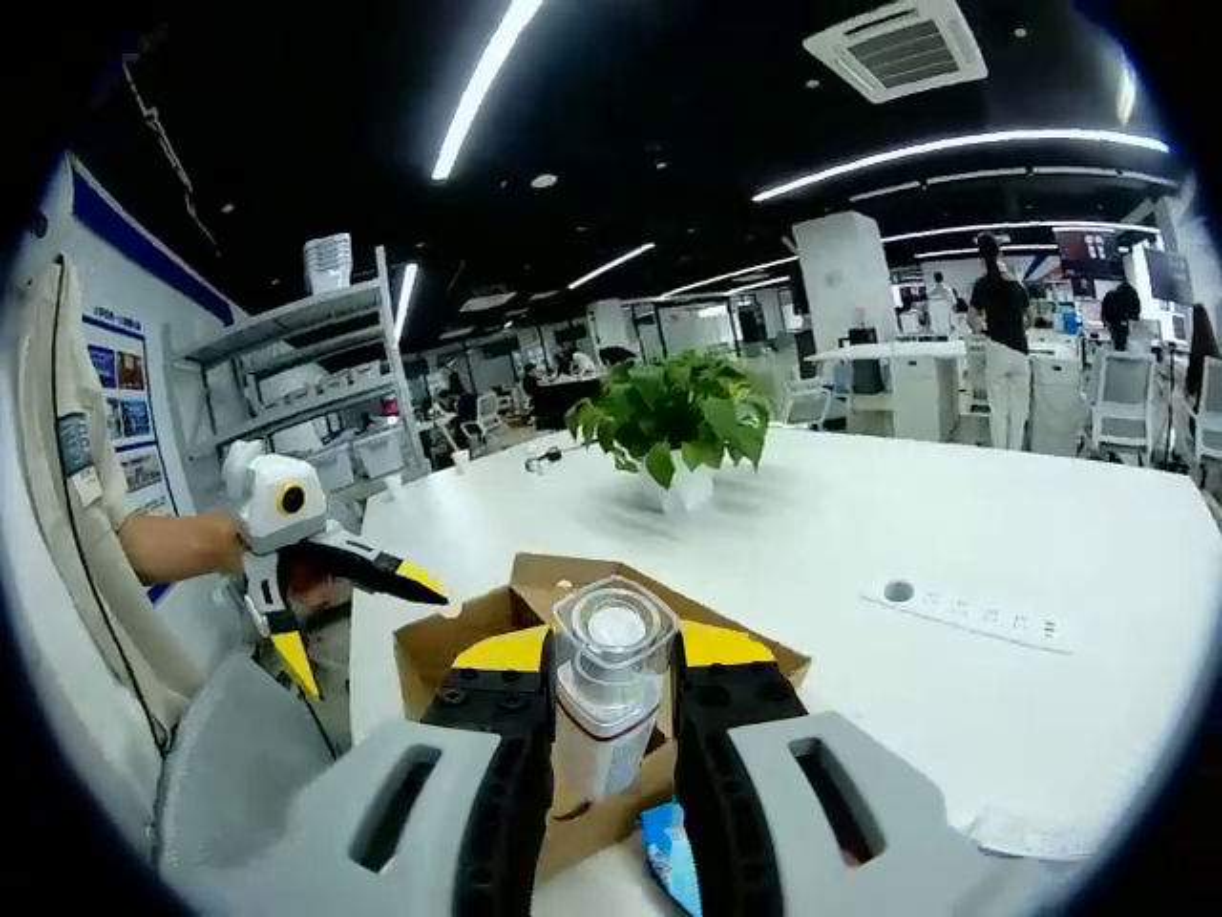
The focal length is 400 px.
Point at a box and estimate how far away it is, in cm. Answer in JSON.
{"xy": [430, 644], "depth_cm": 38.2}
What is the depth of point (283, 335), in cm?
196.4
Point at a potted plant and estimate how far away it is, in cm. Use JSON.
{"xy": [680, 415], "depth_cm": 66.4}
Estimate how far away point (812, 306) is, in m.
4.88
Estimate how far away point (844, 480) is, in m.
0.69
